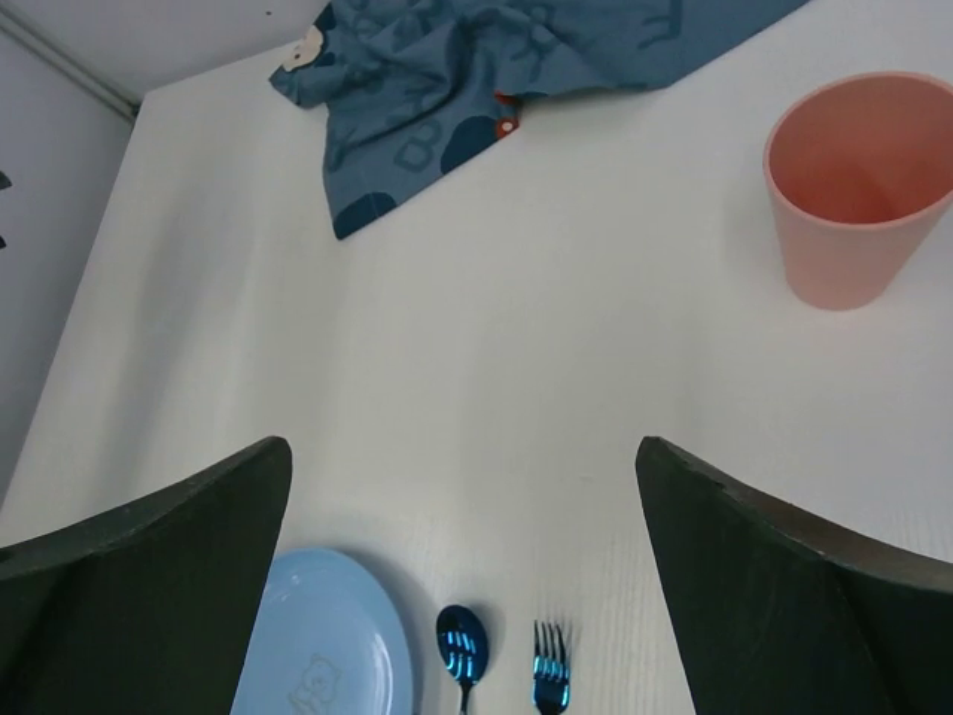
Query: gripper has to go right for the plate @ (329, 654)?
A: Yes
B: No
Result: B
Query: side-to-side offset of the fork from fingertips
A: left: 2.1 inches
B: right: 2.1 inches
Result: B
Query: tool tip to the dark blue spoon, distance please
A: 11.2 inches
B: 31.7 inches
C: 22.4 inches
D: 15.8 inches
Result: A
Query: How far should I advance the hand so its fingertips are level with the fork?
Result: 0.6 inches
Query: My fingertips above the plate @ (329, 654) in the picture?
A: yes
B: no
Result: A
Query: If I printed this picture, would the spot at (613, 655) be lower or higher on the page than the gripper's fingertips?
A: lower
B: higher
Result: A
